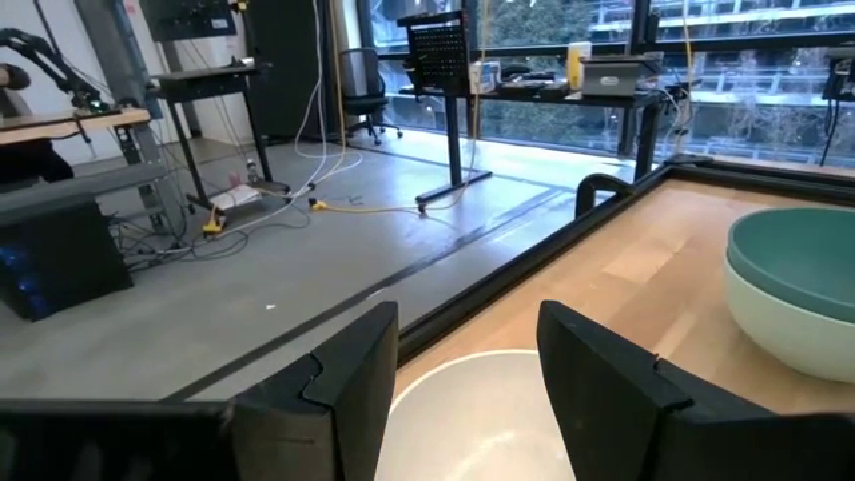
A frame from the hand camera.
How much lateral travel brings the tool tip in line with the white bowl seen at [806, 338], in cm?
right 24.6 centimetres
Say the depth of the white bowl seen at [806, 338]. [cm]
about 29.3 centimetres
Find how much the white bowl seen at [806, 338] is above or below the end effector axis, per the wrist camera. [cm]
down 10.5 centimetres
